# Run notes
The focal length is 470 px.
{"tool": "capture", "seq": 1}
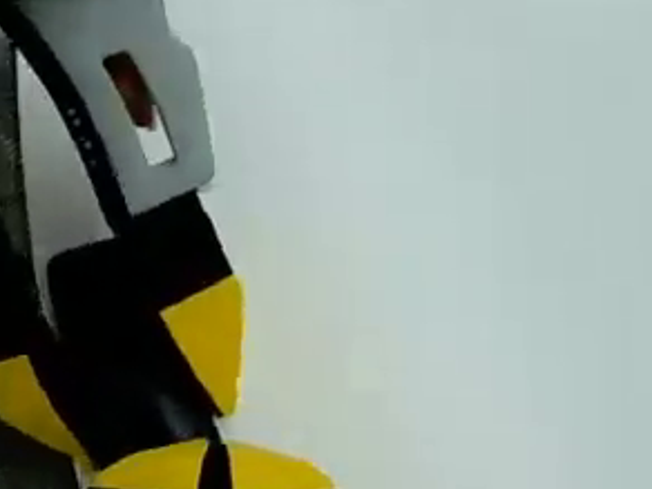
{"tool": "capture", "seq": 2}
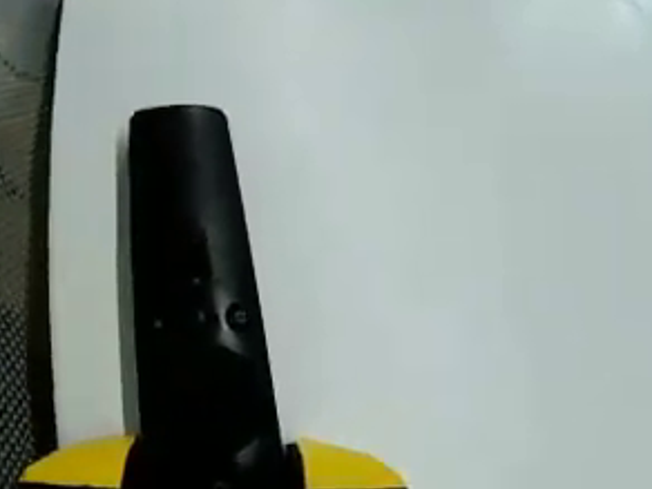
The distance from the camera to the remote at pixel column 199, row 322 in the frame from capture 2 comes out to 0.118m.
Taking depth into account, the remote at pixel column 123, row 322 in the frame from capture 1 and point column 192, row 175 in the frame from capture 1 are 0.056m apart.
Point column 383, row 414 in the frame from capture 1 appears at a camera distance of 0.148m.
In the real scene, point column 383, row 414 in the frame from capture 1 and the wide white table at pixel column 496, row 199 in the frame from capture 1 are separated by 0.099m, point to point.
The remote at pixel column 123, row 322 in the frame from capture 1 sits 0.126m from the camera.
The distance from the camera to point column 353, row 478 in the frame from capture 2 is 0.093m.
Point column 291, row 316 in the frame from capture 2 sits 0.150m from the camera.
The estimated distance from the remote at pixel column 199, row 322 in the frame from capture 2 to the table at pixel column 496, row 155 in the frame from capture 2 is 0.158m.
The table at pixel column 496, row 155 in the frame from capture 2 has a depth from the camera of 0.209m.
